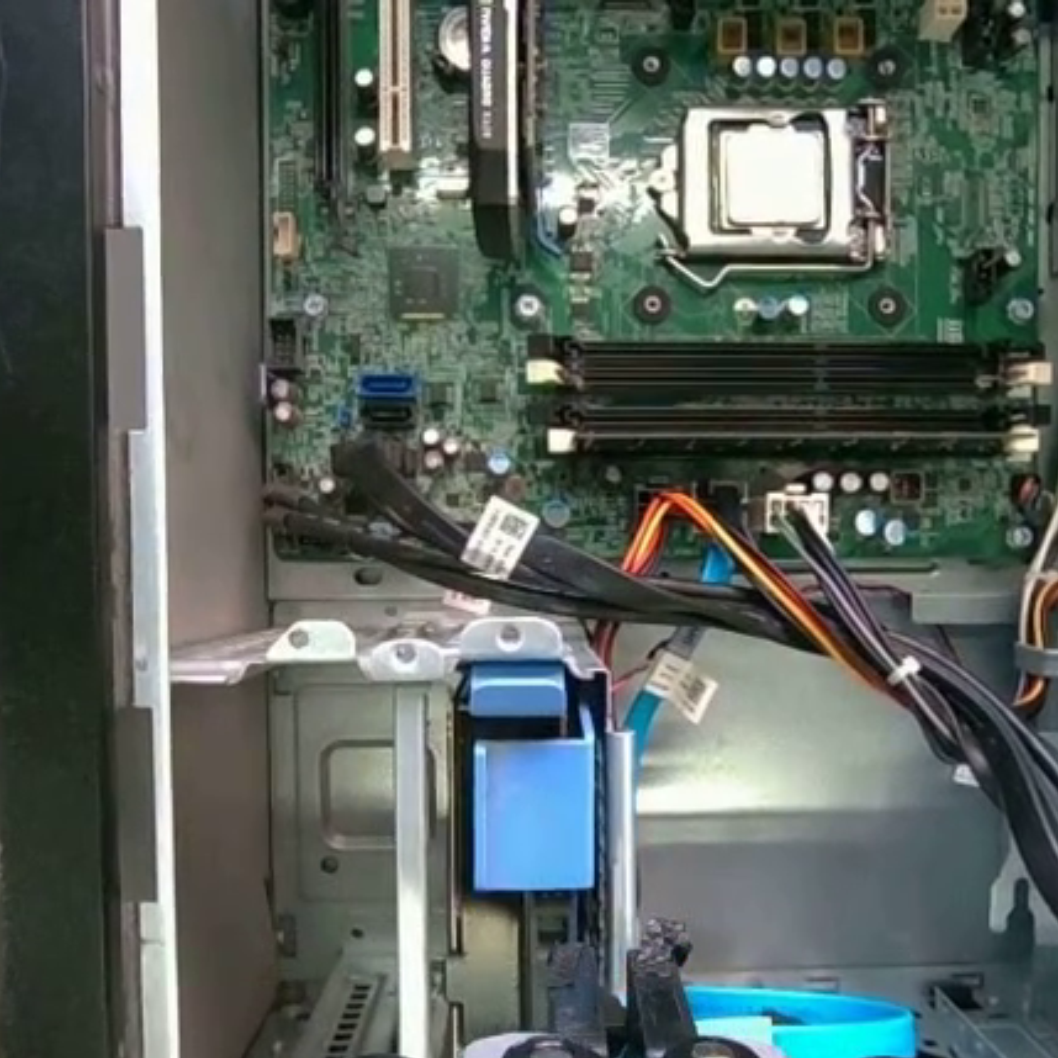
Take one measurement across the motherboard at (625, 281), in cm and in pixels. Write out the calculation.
Actual size ≈ 24.5 cm
Opposite edges: (267, 281), (1037, 281)
Size in the image = 1037 − 267 = 770 px
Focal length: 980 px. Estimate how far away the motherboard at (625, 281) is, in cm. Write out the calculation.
Distance from the camera = focal length × actual size / size in the image = 980 × 24.5 / 770 = 31.2 cm
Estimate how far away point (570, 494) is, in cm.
30.7
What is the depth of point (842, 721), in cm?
33.3
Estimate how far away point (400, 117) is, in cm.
29.2
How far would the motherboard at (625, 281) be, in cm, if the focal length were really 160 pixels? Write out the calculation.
Distance from the camera = focal length × actual size / size in the image = 160 × 24.5 / 770 = 5.1 cm
